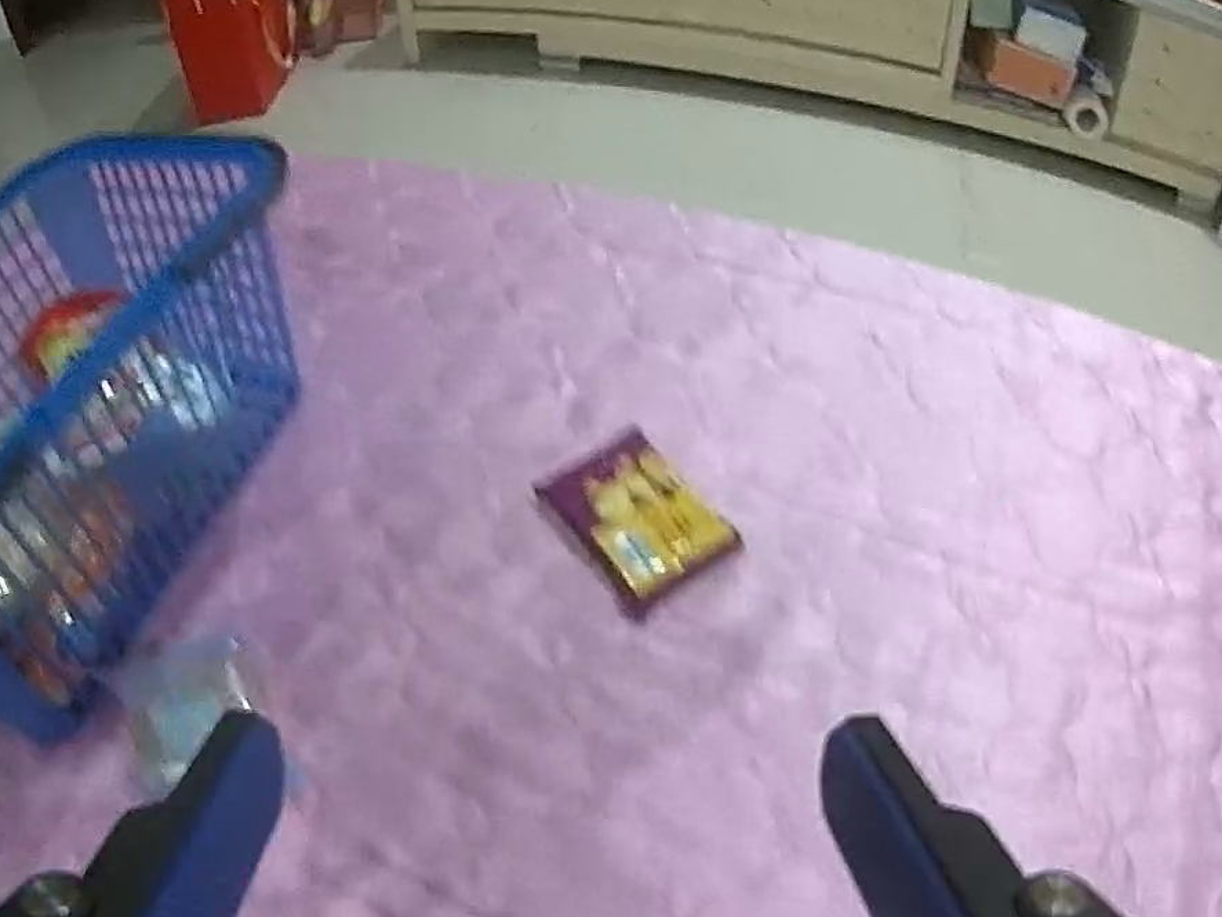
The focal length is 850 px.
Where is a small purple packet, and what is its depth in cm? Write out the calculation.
Location: (650, 535)
Endpoints: (588, 554), (683, 481)
Apparent span = √((683 − 588)² + (554 − 481)²) = 120 px
Actual span ≈ 4.8 cm
Distance = focal length × actual span / apparent span = 850 × 4.8 / 120 = 34.0 cm
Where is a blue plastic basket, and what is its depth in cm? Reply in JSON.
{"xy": [82, 486], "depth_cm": 25.2}
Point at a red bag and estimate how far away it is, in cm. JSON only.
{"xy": [236, 37], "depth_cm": 141.2}
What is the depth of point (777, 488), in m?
0.335
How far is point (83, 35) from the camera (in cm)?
226.5
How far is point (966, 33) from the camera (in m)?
1.218
